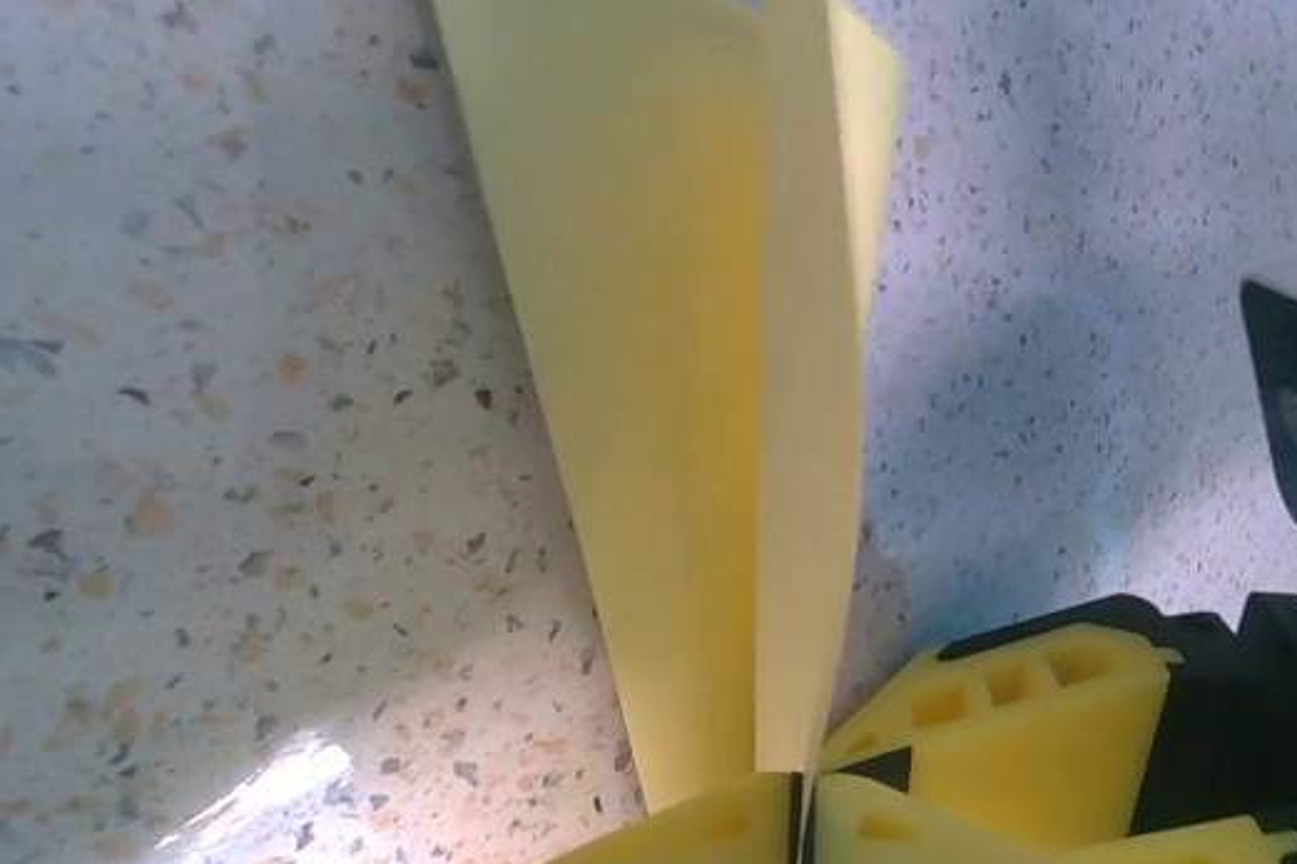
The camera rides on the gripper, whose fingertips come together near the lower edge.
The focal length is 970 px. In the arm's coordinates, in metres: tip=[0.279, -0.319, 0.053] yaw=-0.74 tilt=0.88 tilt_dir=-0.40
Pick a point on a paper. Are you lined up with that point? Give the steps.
Paper: at (683, 192)
Where the gripper would land if lowered vertically: (547, 696)
Offset right in the image ≈ 0.020 m
Offset up in the image ≈ 0.061 m
Image right, in the arm's axes = (cos(yaw), sin(yaw)) = (cos(-0.74), sin(-0.74)) = (0.738, -0.674)
Image up, in the arm's axes = (-sin(yaw), cos(yaw)) = (0.674, 0.738)
Move = offset right × image right + offset up × image up = 0.020 × (0.738, -0.674) + 0.061 × (0.674, 0.738) = (0.056, 0.032) m
Target = tip + move = (0.279, -0.319) + (0.056, 0.032) = (0.335, -0.287) m
Length of the move = √(0.056² + 0.032²) = 0.064 m
Lined up (within 0.02 m)? 0.064 ≥ 0.02, so no
